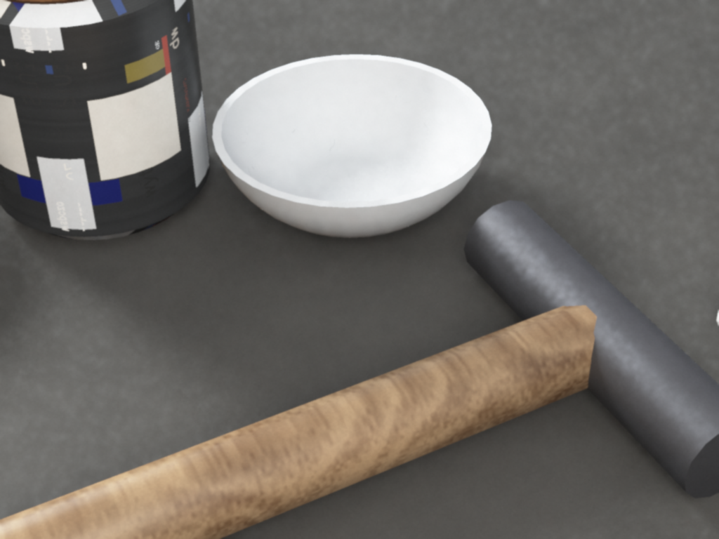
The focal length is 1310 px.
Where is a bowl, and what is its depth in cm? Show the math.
Location: (352, 142)
Edges: (215, 146), (486, 146)
Apparent span = 486 - 215 = 271 px
Physical span ≈ 9.0 cm
Distance from the camera = focal length * physical span / apparent span = 1310 * 9.0 / 271 = 43.5 cm
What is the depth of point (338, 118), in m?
0.48
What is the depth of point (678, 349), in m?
0.36
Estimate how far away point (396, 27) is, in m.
0.55
